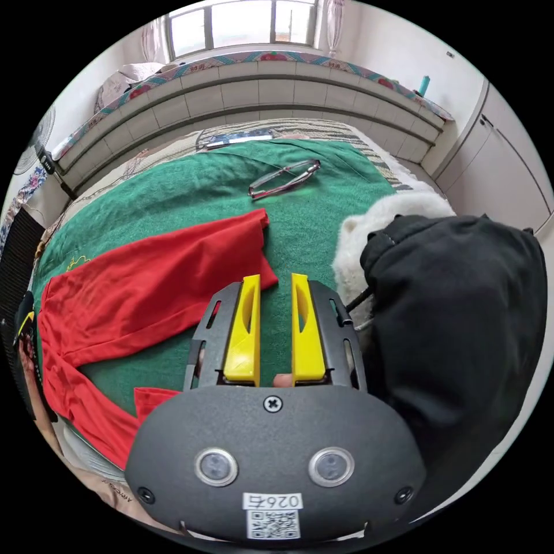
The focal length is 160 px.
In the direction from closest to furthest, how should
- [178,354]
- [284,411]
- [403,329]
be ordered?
[284,411] → [403,329] → [178,354]

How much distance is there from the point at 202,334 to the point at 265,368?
0.131 meters

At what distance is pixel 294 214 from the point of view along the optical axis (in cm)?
24.3

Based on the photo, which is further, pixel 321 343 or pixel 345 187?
pixel 345 187

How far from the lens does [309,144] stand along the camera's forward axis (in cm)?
29.5

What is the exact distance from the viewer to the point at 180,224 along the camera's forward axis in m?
0.242

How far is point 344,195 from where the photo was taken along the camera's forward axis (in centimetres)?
26.0

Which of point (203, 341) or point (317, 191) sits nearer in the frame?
point (203, 341)

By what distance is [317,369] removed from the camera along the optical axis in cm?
6.1

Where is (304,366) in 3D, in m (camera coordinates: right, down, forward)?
(0.011, 0.036, 0.062)

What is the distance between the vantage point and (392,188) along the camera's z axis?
265 mm

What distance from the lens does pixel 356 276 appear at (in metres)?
0.144

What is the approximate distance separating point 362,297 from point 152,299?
252 millimetres

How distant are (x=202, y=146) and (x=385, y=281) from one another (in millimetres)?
527

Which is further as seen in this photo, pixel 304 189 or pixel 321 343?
pixel 304 189

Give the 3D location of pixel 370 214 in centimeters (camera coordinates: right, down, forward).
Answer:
(11.7, -8.3, 17.7)

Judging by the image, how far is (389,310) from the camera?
77 millimetres

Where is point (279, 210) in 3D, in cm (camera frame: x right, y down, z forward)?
(0.0, -11.3, 24.8)

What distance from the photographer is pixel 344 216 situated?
239mm

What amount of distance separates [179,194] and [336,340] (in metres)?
0.351

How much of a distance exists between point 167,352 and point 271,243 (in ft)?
0.688

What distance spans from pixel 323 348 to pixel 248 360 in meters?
0.034

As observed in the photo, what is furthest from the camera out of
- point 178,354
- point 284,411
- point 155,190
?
point 155,190
